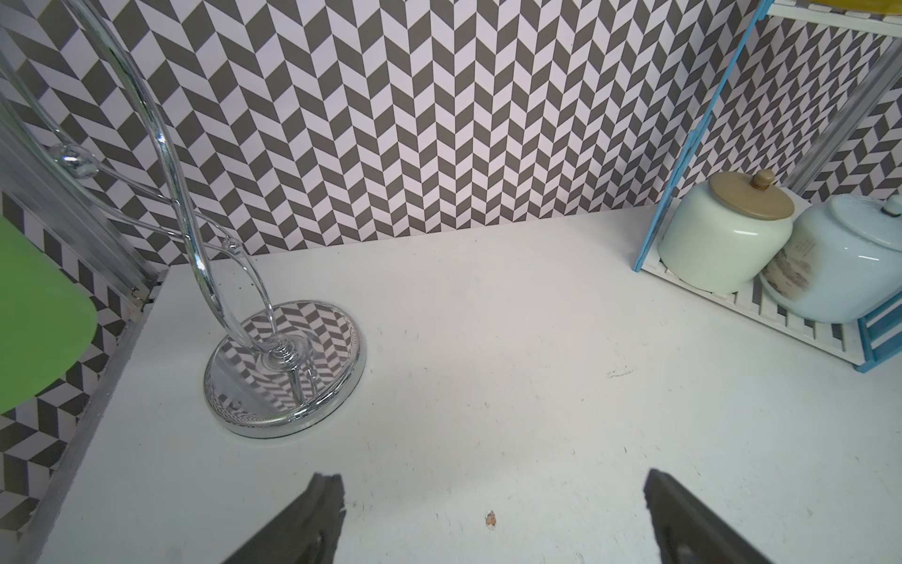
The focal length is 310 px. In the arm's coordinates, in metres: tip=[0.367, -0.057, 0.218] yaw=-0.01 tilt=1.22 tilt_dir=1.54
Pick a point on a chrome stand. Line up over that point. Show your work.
Chrome stand: pixel (286, 363)
Where the gripper would land: below the image
Gap right in the image: about -0.188 m
Gap up in the image: about 0.152 m
Image right, in the arm's axes = (cos(yaw), sin(yaw)) = (cos(-0.01), sin(-0.01)) = (1.000, -0.010)
Image up, in the arm's axes = (-sin(yaw), cos(yaw)) = (0.010, 1.000)
Move = gap right * image right + gap up * image up = -0.188 * (1.000, -0.010) + 0.152 * (0.010, 1.000) = (-0.186, 0.154) m
Target = tip + move = (0.367, -0.057) + (-0.186, 0.154) = (0.181, 0.097) m
Distance to move = sqrt((-0.186)^2 + 0.154^2) = 0.241 m
Already lined up (within 0.02 m)? 0.241 >= 0.02, so no
